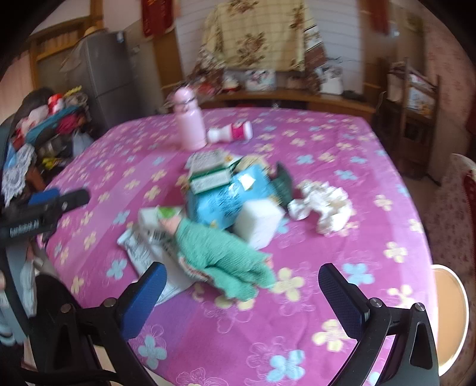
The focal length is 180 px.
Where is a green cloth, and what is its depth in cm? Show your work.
Position in the image: (235, 267)
Edge pixels: (211, 278), (237, 236)
Span in pixels = √((237 - 211)² + (278 - 236)²) = 49 px
Actual span ≈ 5.0 cm
Depth = focal length × actual span / span in pixels = 180 × 5.0 / 49 = 18.4 cm
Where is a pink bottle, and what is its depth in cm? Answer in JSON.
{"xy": [189, 118], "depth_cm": 39.9}
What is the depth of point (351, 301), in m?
0.065
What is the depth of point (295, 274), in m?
0.191
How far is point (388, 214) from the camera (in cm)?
23.7
